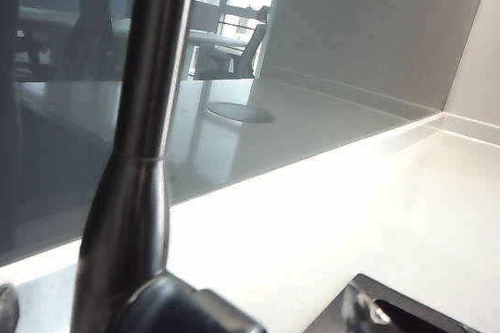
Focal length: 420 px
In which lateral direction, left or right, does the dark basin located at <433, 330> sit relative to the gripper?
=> Right.
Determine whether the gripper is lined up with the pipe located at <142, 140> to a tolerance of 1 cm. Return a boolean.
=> False
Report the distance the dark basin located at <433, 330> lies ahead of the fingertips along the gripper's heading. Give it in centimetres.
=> Approx. 15.5 cm.
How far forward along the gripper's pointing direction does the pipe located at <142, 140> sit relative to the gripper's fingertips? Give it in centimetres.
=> Approx. 8.9 cm.
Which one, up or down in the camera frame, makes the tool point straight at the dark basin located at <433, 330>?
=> Down.
